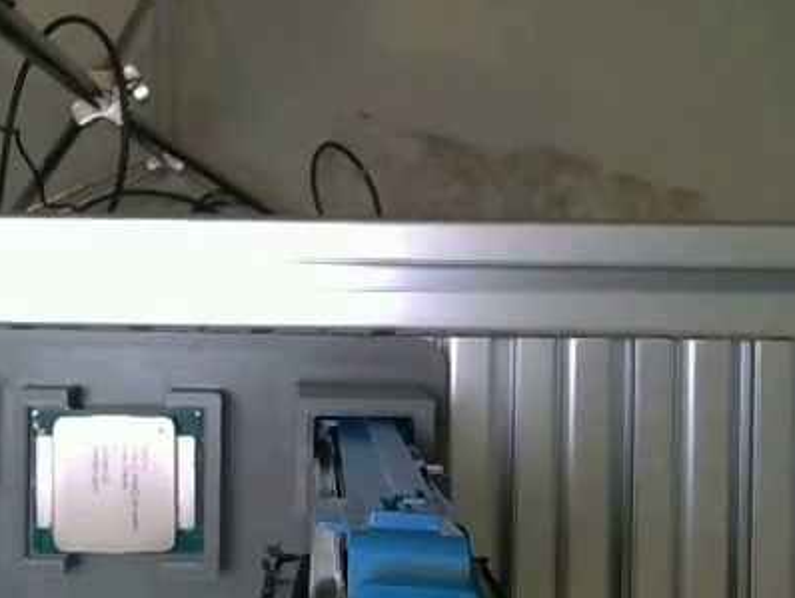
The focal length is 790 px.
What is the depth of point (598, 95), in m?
1.118
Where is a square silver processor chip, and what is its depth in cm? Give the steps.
Pixel: (112, 503)
Endpoints: (114, 415), (114, 553)
Size in the image = 553 - 415 = 138 px
True size ≈ 4.2 cm
Distance = focal length * true size / size in the image = 790 * 4.2 / 138 = 24.0 cm
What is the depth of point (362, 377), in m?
0.256
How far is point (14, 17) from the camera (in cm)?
49.0
